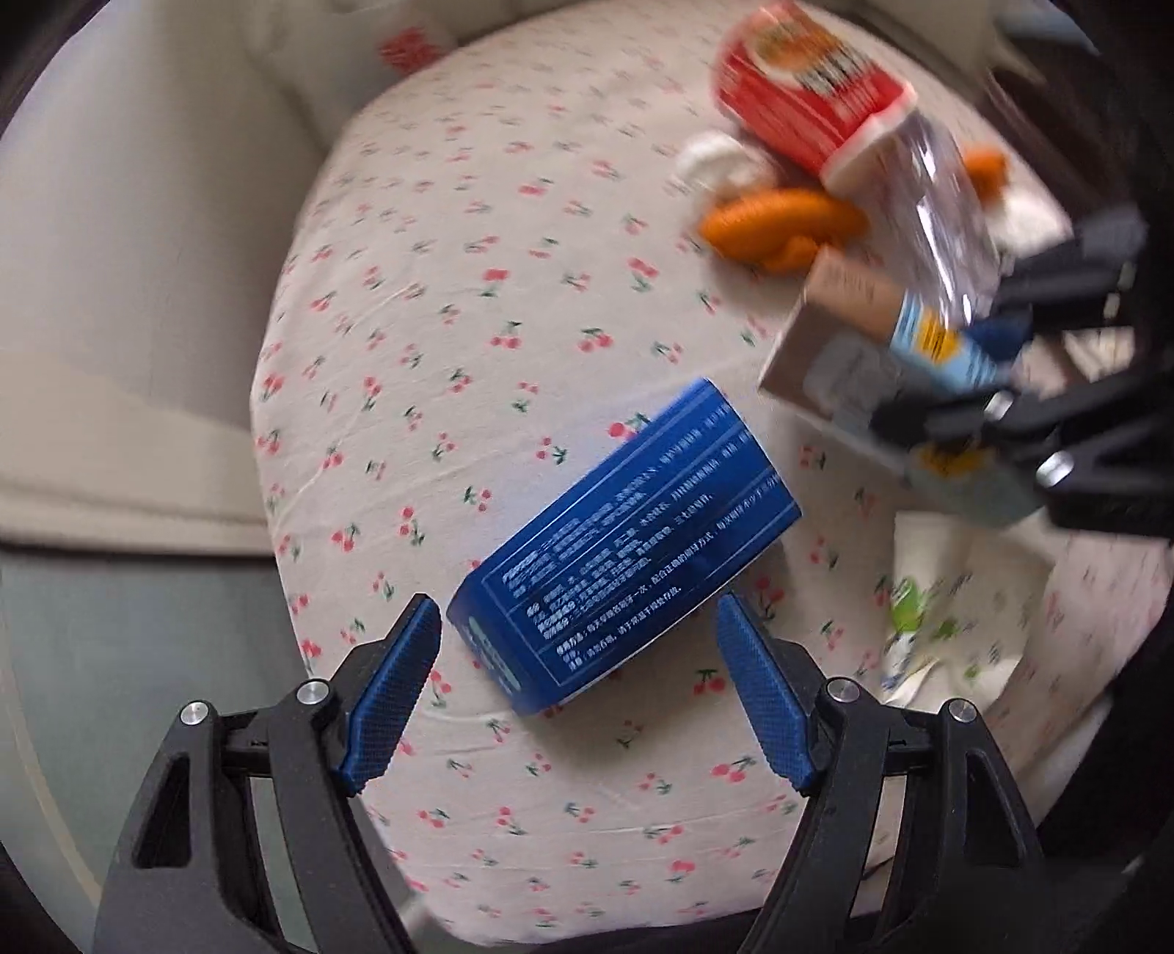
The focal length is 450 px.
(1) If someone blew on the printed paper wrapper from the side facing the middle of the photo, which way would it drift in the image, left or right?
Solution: right
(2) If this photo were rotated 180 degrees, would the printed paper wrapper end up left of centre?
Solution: yes
